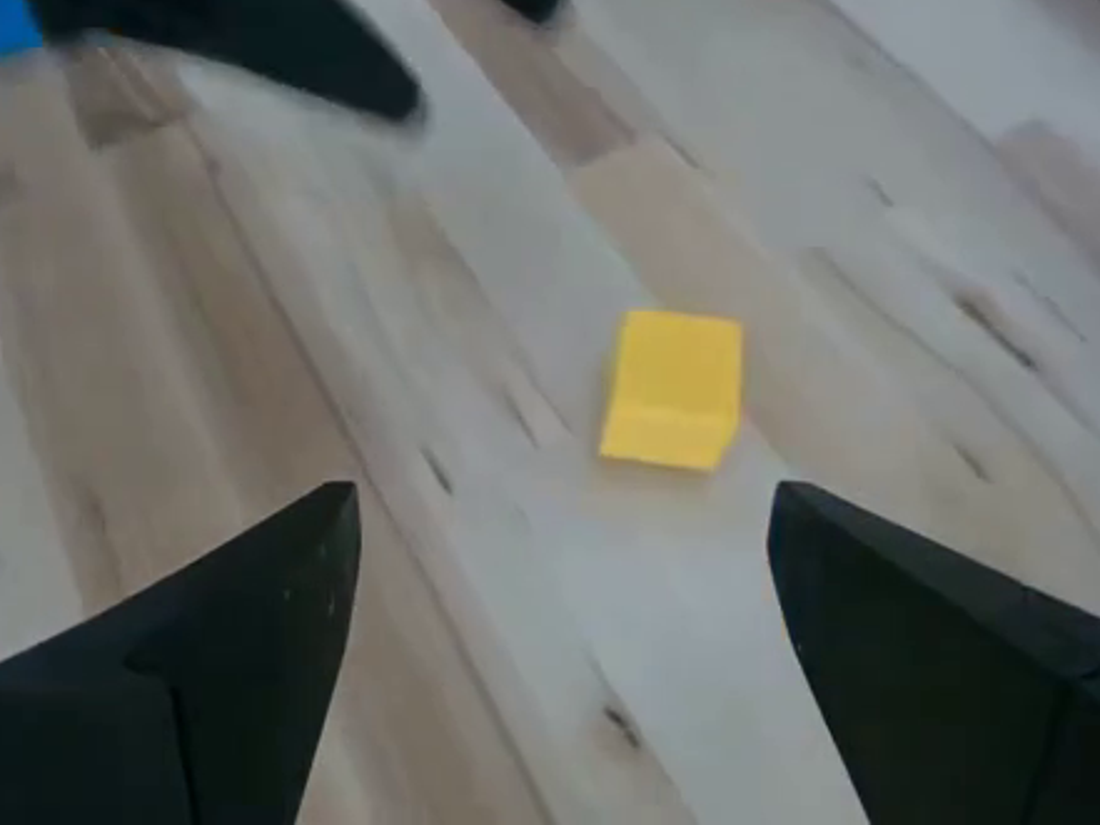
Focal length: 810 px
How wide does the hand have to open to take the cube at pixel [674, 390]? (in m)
roughly 0.031 metres
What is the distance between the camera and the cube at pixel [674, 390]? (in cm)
It's about 19.3 centimetres away.
